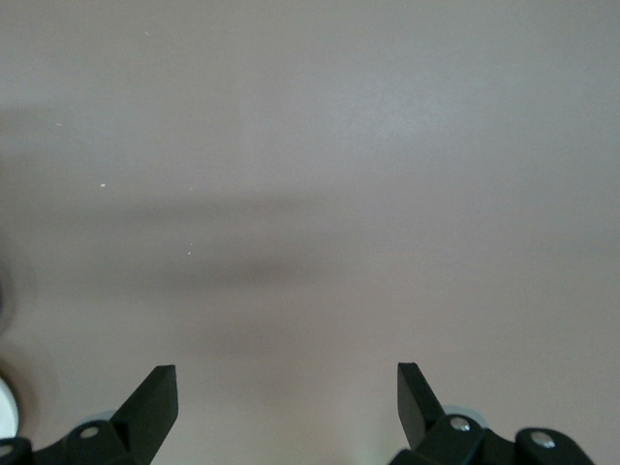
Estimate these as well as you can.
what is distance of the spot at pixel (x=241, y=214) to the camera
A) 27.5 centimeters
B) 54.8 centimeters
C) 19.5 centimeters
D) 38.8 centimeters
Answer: B)
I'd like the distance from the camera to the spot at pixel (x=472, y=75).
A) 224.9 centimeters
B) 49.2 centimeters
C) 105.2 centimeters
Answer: B)
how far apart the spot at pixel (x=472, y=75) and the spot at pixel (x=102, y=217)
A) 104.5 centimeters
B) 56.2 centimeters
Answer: B)
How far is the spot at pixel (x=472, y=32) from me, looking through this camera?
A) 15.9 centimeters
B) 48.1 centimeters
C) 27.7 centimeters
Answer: B)
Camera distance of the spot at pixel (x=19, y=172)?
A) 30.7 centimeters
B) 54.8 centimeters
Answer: B)
